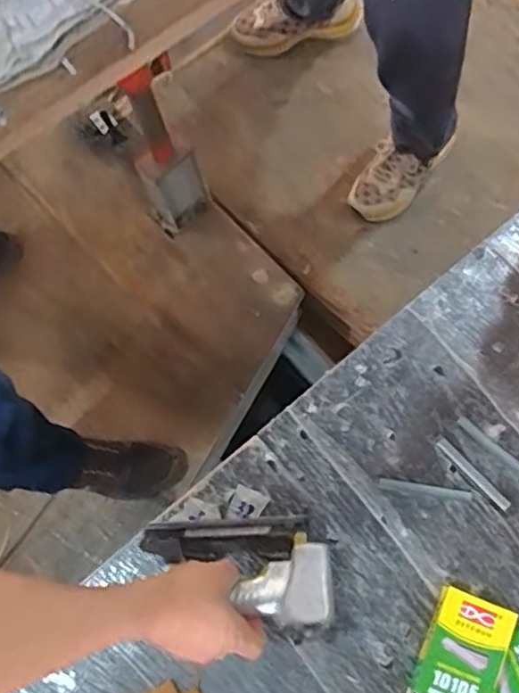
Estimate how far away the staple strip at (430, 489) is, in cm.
72.2
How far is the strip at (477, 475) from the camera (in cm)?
72.5
